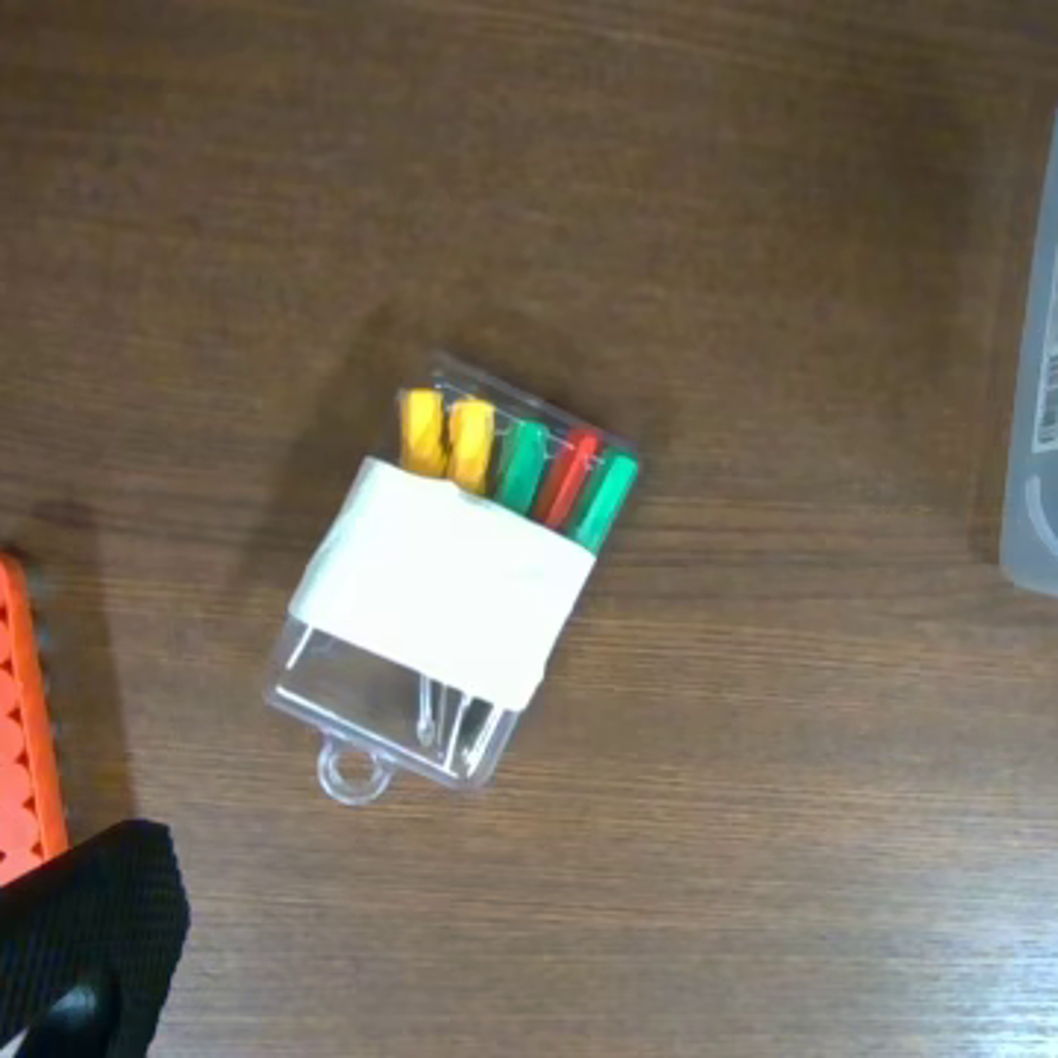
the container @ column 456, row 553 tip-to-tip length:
13.5 centimetres
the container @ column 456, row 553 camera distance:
26.2 centimetres
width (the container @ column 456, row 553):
6.8 centimetres
